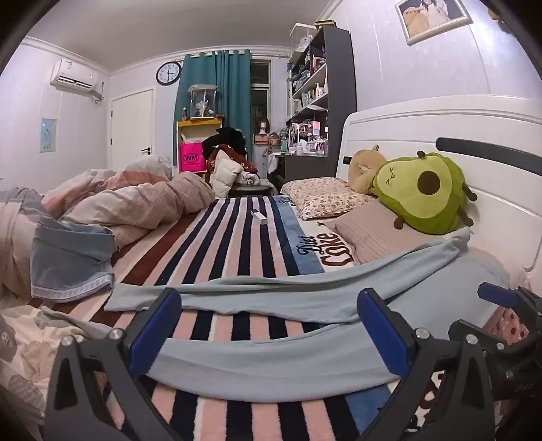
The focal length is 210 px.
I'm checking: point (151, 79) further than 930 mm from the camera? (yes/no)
yes

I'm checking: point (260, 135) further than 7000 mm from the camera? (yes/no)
no

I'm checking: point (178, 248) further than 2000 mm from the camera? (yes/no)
no

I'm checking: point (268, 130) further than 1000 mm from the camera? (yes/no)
yes

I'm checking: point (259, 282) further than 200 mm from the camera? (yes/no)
yes

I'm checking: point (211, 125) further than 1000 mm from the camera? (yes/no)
yes

